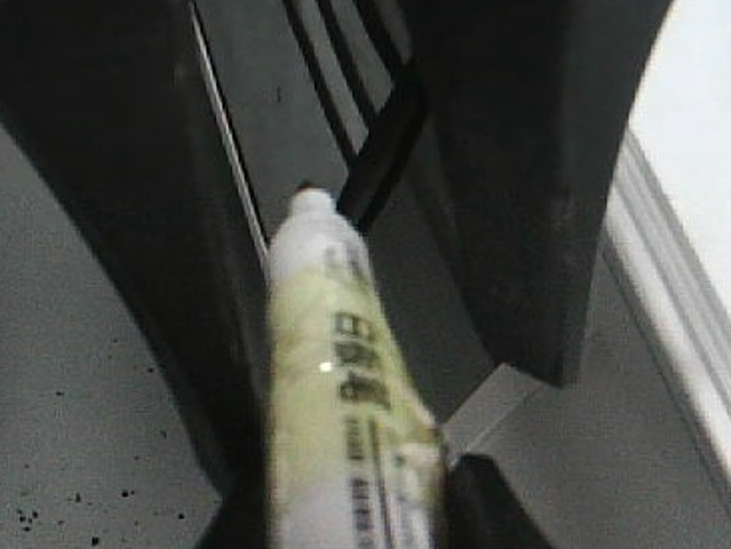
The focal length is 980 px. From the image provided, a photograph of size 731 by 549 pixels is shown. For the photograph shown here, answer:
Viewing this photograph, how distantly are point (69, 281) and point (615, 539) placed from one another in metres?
0.967

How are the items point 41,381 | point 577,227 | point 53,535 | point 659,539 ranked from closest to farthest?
point 577,227 → point 659,539 → point 53,535 → point 41,381

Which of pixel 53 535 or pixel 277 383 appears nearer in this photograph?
pixel 277 383

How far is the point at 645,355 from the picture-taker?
0.933 feet

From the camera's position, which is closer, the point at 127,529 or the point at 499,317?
the point at 499,317

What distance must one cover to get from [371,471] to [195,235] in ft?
0.117

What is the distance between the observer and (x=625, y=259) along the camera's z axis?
0.282 metres

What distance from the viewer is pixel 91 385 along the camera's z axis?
3.825 feet

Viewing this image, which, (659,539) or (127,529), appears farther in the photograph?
(127,529)

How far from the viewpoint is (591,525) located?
0.397 metres

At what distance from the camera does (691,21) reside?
0.295 m

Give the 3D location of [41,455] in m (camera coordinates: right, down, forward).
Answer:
(-0.366, 0.204, 1.110)

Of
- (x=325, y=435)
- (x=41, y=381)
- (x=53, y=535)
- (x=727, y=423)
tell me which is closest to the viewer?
(x=325, y=435)

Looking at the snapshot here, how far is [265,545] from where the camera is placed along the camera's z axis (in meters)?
0.093

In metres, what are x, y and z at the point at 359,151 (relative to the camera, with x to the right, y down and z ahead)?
(-0.003, -0.069, 0.551)

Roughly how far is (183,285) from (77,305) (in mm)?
1152

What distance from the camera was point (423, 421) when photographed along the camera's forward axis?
102 mm

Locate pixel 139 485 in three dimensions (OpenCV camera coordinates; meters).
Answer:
(-0.258, 0.240, 1.119)

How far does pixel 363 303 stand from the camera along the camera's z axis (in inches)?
4.11

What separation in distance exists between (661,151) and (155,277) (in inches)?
8.45

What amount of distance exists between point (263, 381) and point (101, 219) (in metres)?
0.027

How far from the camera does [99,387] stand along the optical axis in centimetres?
116.7

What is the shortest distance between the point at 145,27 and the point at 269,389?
1.51 inches
